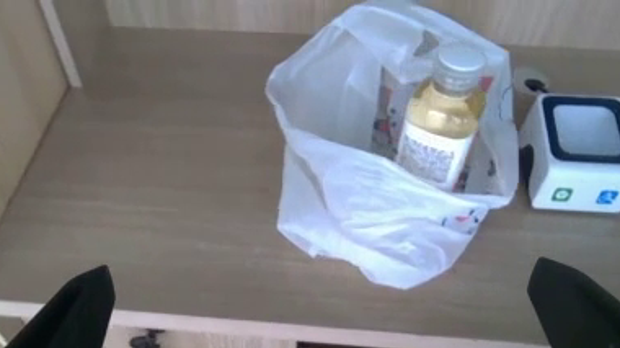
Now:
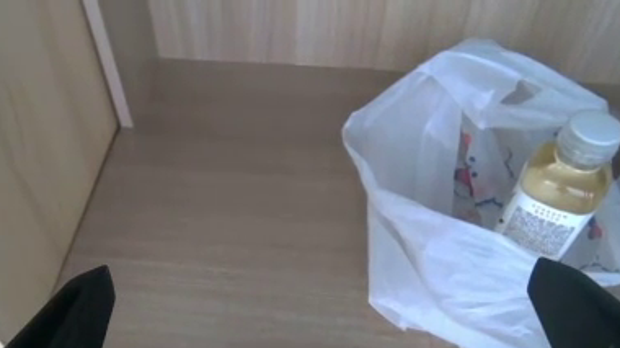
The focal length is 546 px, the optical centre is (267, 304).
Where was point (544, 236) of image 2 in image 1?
[431, 162]
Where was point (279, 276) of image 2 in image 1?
[206, 213]
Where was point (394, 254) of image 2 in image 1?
[302, 186]
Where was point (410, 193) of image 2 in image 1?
[329, 139]
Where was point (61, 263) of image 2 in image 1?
[6, 202]
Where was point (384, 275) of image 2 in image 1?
[292, 204]
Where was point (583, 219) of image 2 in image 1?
[460, 144]
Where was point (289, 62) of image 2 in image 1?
[232, 29]
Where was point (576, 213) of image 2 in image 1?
[454, 138]
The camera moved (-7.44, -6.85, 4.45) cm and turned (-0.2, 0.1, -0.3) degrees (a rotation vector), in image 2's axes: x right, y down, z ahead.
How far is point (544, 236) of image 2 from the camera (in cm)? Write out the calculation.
Match in image 1: (431, 162)
Lens distortion: small
Without the rotation = (431, 162) rotated by (0.2, -0.1, 0.3) degrees = (431, 161)
Parallax in x = 431 - 544 = -113 px
Pixels from centre = 431 - 267 = 164 px
Depth = (focal length * move right - pixels from centre * move ahead) / parallax = (546 * (-7.44) - 164 * 4.45) / (-113) = (-4062.24 - 729.8) / (-113) = -4792.04 / (-113) = 42.4 cm
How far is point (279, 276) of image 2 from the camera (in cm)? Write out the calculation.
Match in image 1: (206, 213)
Lens distortion: small
Without the rotation = (206, 213) rotated by (0.2, -0.1, 0.3) degrees = (205, 211)
Parallax in x = 205 - 279 = -74 px
Pixels from centre = 205 - 267 = -62 px
Depth = (focal length * move right - pixels from centre * move ahead) / parallax = (546 * (-7.44) - (-62) * 4.45) / (-74) = (-4062.24 - (-275.9)) / (-74) = -3786.34 / (-74) = 51.2 cm
